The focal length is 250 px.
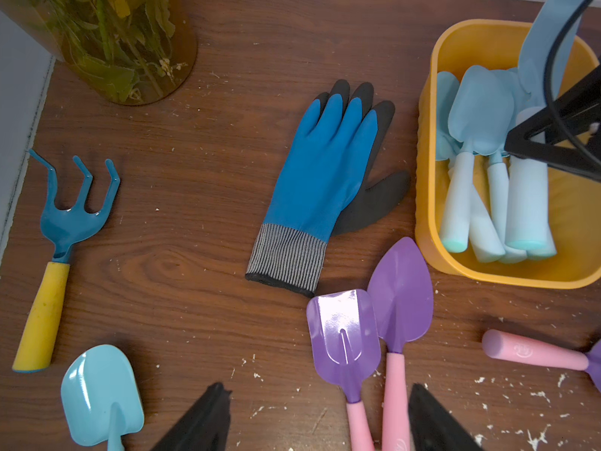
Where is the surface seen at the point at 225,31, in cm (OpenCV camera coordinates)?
(-9.8, -24.0, 36.2)

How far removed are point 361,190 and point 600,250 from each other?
21.7 cm

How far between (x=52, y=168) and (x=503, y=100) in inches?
19.67

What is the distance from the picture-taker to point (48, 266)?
11.02 inches

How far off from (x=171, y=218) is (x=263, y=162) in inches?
4.85

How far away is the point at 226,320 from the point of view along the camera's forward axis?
0.273 meters

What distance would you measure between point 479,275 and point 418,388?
165 mm

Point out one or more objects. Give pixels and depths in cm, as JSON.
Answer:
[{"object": "yellow handle", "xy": [42, 320], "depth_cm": 26.7}]

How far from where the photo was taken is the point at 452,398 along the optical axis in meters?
0.242

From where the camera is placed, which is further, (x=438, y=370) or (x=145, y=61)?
(x=145, y=61)

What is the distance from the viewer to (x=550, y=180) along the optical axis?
0.267 meters

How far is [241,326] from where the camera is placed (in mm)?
271

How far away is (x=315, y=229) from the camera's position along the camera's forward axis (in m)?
0.264

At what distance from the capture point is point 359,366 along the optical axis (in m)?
0.247

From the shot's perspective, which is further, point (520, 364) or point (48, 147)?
point (48, 147)

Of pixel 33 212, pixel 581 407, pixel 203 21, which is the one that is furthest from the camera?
pixel 203 21

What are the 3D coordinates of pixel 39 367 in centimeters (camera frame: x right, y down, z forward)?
(-26.2, 13.3, 26.0)

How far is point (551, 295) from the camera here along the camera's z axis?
0.258 m
